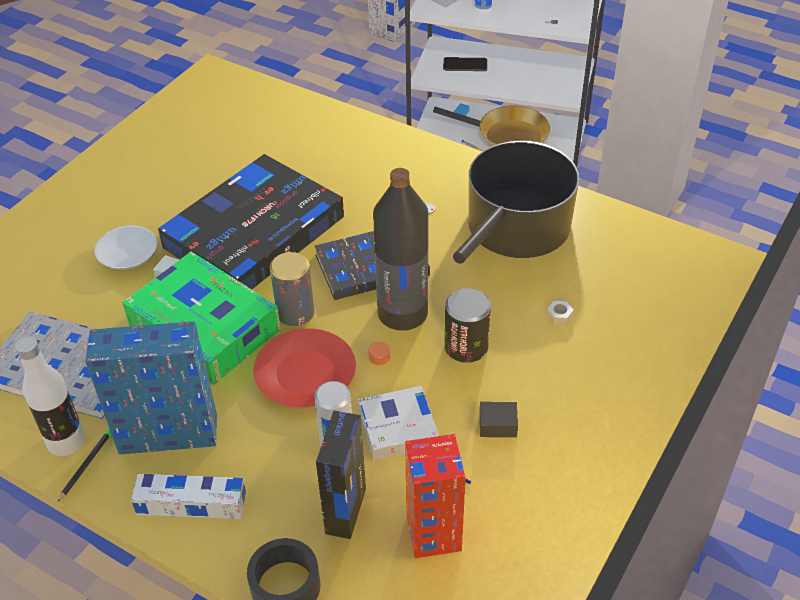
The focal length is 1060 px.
est. distance the block seen at column 498, row 419 to the cylinder seen at column 379, row 353 (m) ... 0.24
est. distance the pot seen at column 519, row 189 to the can seen at column 467, row 325 (m) ... 0.46
est. distance the surface at column 619, row 438 to the surface at column 317, row 575 (m) ... 0.52
est. distance the surface at column 476, row 138 to the surface at column 145, row 185 (m) ... 1.76
est. distance the surface at column 198, row 483 to the surface at column 69, row 441 (m) ... 0.23
